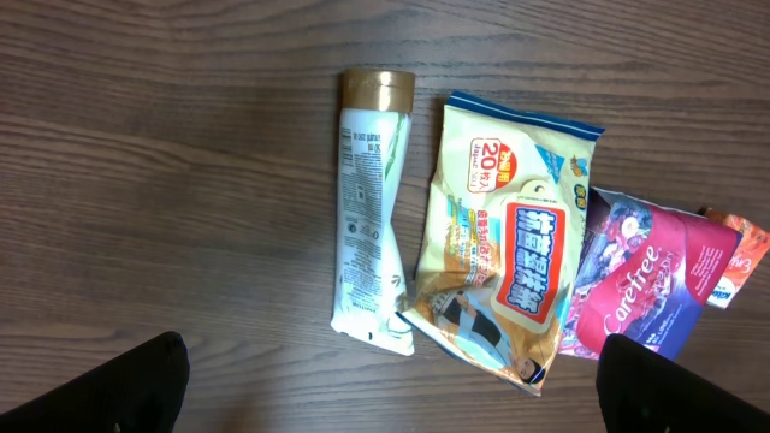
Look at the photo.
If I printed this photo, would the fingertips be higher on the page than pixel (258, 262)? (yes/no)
no
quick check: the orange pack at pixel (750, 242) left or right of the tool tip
right
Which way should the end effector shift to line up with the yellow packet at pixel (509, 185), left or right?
right
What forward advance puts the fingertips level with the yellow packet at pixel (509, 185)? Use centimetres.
19 cm
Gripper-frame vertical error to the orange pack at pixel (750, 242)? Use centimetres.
down 9 cm
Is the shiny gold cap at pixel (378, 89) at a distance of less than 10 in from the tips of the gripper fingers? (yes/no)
yes
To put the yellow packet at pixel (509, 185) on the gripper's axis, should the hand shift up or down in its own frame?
down
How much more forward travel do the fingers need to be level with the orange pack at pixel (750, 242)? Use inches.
8 in
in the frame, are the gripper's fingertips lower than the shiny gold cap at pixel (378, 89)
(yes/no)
yes
